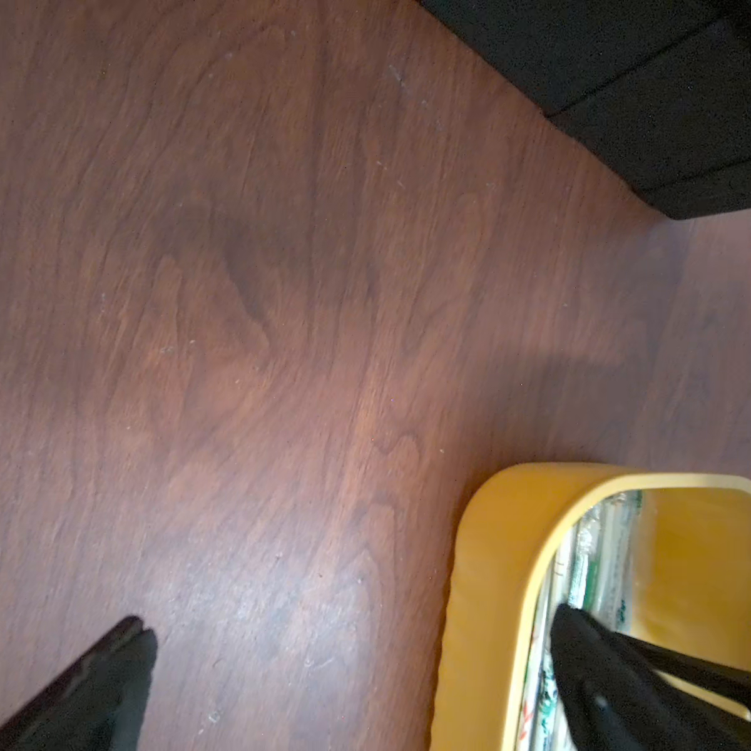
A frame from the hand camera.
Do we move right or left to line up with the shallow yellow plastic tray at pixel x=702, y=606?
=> Right.
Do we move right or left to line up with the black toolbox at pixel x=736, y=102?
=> Right.
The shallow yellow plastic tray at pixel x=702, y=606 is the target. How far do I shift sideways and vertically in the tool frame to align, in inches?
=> Right 7.7 in, then down 4.9 in.
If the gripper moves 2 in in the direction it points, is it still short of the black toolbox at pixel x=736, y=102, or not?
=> Yes.
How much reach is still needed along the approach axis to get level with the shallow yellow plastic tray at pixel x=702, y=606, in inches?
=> 3.8 in.
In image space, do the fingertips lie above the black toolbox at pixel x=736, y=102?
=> No.
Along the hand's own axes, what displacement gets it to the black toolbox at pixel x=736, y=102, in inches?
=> Right 5.6 in, then up 4.1 in, then forward 4.8 in.
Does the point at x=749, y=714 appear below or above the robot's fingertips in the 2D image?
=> Below.
